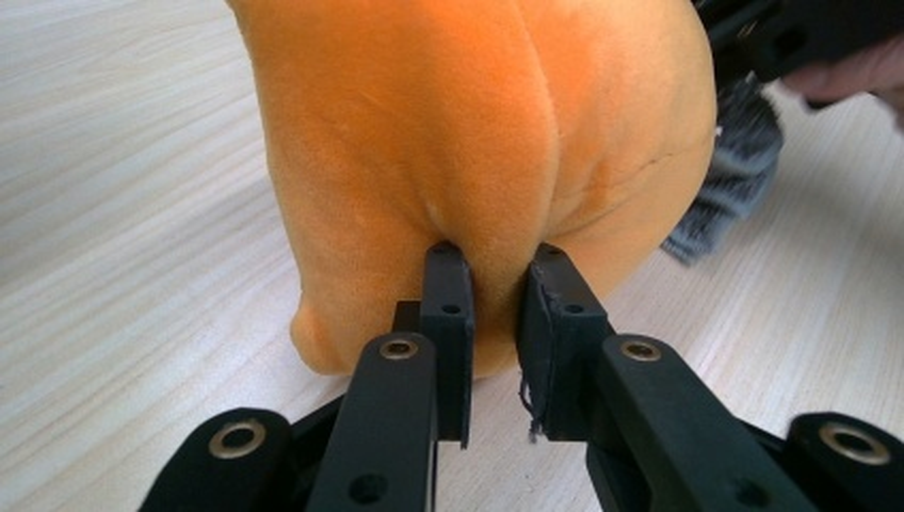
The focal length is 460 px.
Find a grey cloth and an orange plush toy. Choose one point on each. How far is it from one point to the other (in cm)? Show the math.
Grey cloth: at (751, 139), depth: about 17.4 cm
Orange plush toy: at (491, 124), depth: about 8.0 cm
Offset in the image plane: about 10.9 cm
Depth offset = 17.4 - 8.0 = 9.4 cm
Total distance = sqrt(offset in the image plane^2 + depth offset^2) = sqrt(10.9^2 + 9.4^2) = 14.4 cm
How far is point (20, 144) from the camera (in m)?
0.189
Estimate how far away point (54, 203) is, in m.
0.174
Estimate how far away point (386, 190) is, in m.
0.091
